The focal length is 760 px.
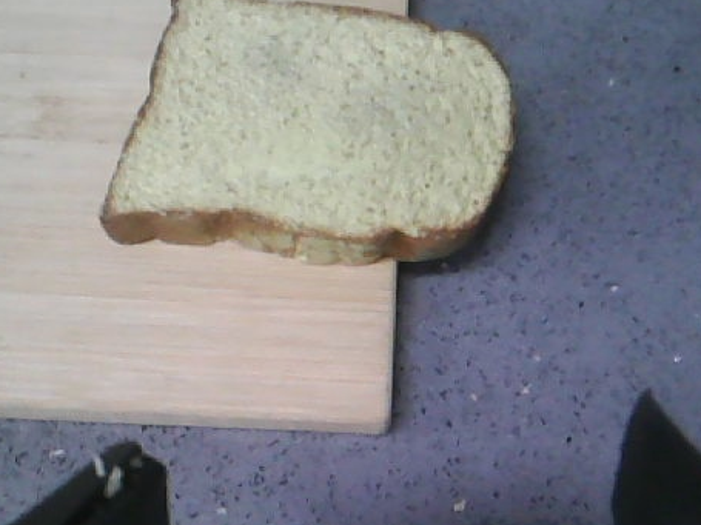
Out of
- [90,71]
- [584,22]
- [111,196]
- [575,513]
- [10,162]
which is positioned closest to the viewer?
[575,513]

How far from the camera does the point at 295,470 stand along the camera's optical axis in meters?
0.259

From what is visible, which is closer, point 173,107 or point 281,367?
point 281,367

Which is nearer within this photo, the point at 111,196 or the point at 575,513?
the point at 575,513

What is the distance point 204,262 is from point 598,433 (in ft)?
0.506

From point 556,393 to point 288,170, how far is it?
0.126 m

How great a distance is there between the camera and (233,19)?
12.34 inches

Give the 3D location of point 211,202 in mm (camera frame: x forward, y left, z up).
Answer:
(272, 49, 21)

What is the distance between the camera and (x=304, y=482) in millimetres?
257

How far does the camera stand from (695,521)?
8.7cm

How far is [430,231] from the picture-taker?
264 millimetres

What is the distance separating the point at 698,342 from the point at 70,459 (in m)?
0.229

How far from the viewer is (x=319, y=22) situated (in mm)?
312

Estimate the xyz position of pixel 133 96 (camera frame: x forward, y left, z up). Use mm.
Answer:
(319, 89, 68)

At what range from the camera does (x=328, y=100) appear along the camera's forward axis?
29.3cm

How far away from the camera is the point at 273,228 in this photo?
26.8 cm

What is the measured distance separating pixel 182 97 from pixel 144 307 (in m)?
0.083

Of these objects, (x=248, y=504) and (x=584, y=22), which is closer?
(x=248, y=504)

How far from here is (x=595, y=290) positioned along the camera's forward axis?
11.41 inches

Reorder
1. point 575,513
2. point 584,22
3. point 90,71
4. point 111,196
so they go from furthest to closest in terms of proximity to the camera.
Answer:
1. point 584,22
2. point 90,71
3. point 111,196
4. point 575,513

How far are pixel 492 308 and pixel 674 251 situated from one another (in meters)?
0.077

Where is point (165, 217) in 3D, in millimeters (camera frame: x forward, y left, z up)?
(271, 65, 16)
